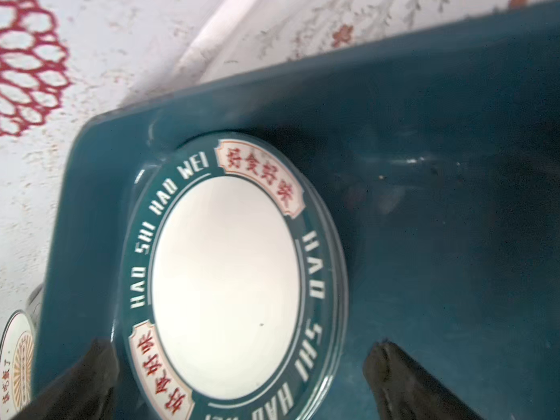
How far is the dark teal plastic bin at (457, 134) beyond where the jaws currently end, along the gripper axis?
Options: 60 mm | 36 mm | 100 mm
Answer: 60 mm
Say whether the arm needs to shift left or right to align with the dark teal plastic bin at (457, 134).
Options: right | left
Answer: right
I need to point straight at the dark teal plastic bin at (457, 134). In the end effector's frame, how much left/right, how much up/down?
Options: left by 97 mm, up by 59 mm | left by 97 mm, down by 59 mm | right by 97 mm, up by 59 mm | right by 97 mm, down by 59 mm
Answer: right by 97 mm, up by 59 mm
